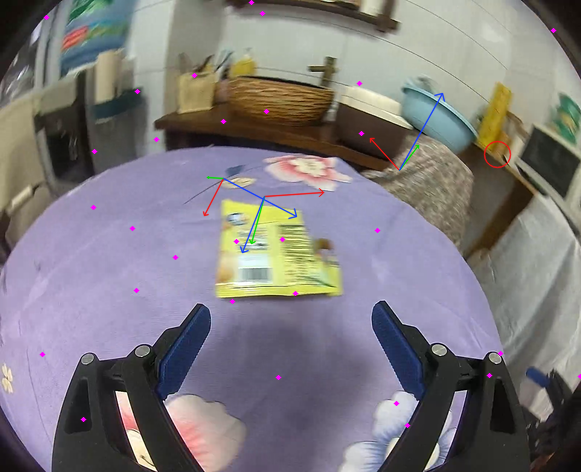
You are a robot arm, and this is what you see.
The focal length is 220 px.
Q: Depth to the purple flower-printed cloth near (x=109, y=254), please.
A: 7.2 inches
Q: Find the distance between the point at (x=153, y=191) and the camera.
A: 10.3 inches
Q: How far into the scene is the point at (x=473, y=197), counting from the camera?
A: 35.1 inches
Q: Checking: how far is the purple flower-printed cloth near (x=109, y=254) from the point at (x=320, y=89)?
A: 26.6 inches
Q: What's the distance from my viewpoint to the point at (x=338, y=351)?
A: 7.0 inches
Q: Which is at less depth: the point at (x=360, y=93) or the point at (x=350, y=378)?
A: the point at (x=350, y=378)
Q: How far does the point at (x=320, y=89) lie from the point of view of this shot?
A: 22.0 inches
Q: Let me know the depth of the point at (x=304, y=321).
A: 7.6 inches
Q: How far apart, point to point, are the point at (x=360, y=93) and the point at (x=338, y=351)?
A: 23.2 inches
